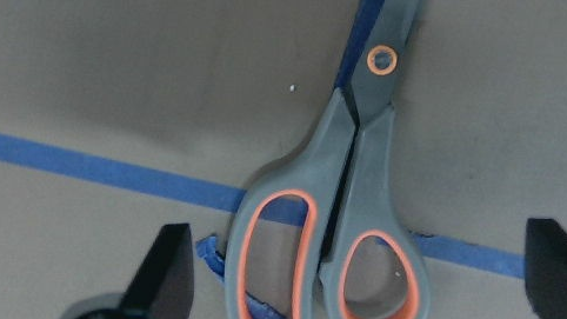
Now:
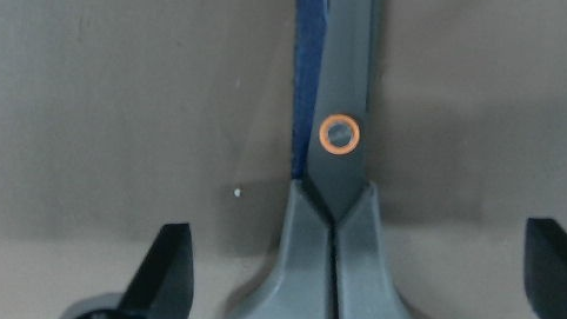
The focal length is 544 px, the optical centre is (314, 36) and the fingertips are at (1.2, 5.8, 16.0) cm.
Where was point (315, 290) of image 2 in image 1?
[333, 170]
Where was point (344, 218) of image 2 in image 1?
[367, 123]
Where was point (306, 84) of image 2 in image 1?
[364, 20]
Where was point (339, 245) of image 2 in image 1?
[358, 142]
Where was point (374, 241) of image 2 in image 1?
[384, 147]
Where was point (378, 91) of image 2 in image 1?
[416, 36]
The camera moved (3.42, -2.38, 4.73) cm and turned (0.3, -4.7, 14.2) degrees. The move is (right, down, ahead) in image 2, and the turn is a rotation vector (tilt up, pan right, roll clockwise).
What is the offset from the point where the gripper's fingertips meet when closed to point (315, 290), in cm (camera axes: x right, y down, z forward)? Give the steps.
Same point in image 1: (333, 170)
Lens distortion: small
Corrected for the turn = (333, 170) rotated by (-0.3, 4.7, -14.2) degrees = (411, 160)
Shift in y = 160 - 290 = -130 px
Pixels from centre = 160 - 36 = 124 px
Depth = (focal length * move down - pixels from centre * move ahead) / shift = (544 * (-2.38) - 124 * 4.73) / (-130) = (-1294.72 - 586.52) / (-130) = -1881.24 / (-130) = 14.5 cm
Right of the camera = (x - centre x) * depth / focal length = (315 - 314) * 14.5 / 544 = 0.0 cm
Down from the camera = (y - centre y) * depth / focal length = (290 - 36) * 14.5 / 544 = 6.8 cm
Offset = (right, down, depth) - fingertips = (0.0, 6.8, 14.5) - (1.2, 5.8, 16.0) = (-1.2, 1.0, -1.5) cm
Is that point where the fingertips would close? yes
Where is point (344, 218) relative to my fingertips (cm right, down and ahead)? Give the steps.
Same point in image 1: (367, 123)
Lens distortion: small
Corrected for the turn = (367, 123) rotated by (-0.3, 4.7, -14.2) degrees = (433, 106)
Shift in y = 106 - 218 = -112 px
Pixels from centre = 106 - 36 = 70 px
Depth = (focal length * move down - pixels from centre * move ahead) / shift = (544 * (-2.38) - 70 * 4.73) / (-112) = (-1294.72 - 331.1) / (-112) = -1625.82 / (-112) = 14.5 cm
Right of the camera = (x - centre x) * depth / focal length = (344 - 314) * 14.5 / 544 = 0.8 cm
Down from the camera = (y - centre y) * depth / focal length = (218 - 36) * 14.5 / 544 = 4.9 cm
Offset = (right, down, depth) - fingertips = (0.8, 4.9, 14.5) - (1.2, 5.8, 16.0) = (-0.4, -0.9, -1.5) cm
Is that point where the fingertips would close? maybe
